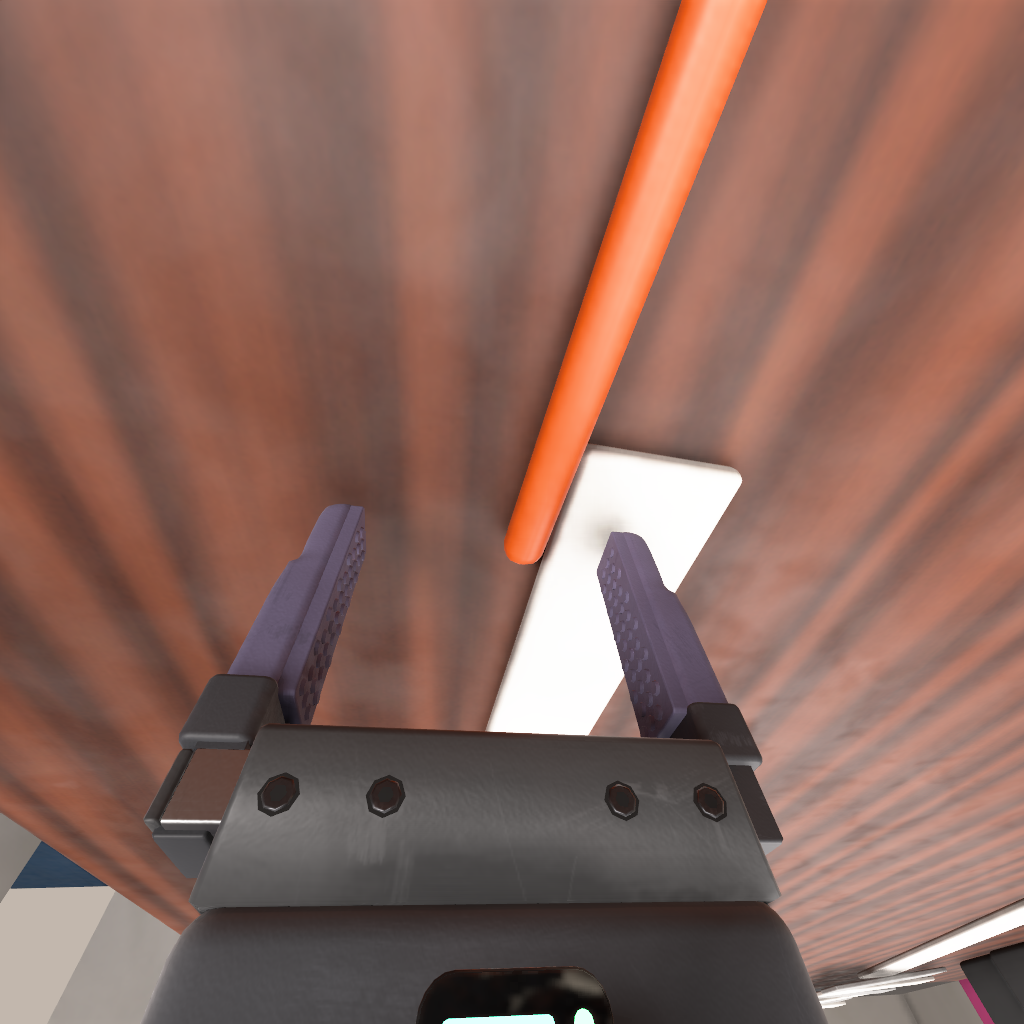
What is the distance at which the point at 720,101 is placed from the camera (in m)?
0.08

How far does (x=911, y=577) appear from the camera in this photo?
170mm

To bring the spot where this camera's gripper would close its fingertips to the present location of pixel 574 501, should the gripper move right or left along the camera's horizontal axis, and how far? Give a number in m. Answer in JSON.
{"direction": "right", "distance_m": 0.025}

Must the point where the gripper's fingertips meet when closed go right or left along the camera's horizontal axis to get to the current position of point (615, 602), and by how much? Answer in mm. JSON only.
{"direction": "right", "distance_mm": 34}

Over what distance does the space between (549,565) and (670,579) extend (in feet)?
0.14

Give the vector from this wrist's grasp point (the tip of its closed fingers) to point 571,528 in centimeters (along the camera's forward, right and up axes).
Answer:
(0.7, 2.5, 0.3)

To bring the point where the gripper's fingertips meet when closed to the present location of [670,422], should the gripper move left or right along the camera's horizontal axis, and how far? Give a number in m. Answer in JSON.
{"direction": "right", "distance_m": 0.051}

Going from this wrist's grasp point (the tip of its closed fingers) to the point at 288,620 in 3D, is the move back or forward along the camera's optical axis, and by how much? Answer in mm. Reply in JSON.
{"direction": "back", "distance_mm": 43}

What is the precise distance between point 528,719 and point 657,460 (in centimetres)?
13.9

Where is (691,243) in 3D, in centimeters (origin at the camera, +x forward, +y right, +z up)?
(9.9, 4.0, 6.0)

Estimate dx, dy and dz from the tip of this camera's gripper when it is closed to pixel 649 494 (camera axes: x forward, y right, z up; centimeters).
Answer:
(0.1, 4.7, 1.3)

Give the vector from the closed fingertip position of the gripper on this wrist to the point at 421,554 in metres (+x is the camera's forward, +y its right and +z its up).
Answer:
(0.021, -0.024, -0.006)

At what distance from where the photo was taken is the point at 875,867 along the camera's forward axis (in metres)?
0.41

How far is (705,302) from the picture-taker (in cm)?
10.7

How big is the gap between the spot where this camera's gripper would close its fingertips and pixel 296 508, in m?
0.06

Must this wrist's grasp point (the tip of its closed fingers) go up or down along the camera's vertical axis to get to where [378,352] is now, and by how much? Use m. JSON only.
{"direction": "up", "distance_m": 0.048}

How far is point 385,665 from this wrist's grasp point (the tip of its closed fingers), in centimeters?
9.3

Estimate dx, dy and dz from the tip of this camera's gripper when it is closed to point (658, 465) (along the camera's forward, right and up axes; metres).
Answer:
(-0.004, 0.048, 0.021)

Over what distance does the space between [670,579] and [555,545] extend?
0.04 m

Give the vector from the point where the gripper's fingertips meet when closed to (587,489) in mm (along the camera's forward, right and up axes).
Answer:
(-1, 28, 15)
